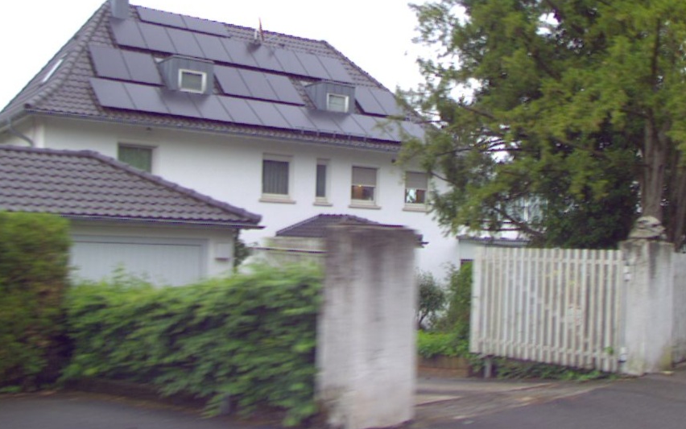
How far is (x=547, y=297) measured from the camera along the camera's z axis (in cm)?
953

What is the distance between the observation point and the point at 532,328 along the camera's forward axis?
31.5ft

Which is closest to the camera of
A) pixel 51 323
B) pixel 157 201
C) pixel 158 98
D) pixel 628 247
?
pixel 628 247

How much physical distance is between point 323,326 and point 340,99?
2277 cm

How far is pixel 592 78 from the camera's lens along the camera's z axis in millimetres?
10230

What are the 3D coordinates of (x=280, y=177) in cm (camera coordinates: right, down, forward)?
(-204, -113, 2557)

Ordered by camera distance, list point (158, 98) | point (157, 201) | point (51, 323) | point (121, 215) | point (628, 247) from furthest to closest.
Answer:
point (158, 98) → point (157, 201) → point (121, 215) → point (51, 323) → point (628, 247)

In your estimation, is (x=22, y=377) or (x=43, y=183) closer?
(x=22, y=377)

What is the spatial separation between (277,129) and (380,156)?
14.5 feet

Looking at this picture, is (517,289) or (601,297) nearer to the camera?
(601,297)

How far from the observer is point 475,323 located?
400 inches

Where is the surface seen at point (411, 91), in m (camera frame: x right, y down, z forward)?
(1.11, -1.94, 13.29)

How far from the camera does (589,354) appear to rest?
9.10m

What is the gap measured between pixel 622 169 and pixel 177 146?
14.2 metres

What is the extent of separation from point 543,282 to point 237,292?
4.33m

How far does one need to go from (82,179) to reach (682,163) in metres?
9.96

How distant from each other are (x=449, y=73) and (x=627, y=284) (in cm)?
550

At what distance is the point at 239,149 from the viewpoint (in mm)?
24327

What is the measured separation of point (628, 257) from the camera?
8911 mm

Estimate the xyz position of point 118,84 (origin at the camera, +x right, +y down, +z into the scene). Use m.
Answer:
(-6.53, -3.64, 22.89)

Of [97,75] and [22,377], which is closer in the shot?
[22,377]

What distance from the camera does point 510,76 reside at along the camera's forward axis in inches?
494

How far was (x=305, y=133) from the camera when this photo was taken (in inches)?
988
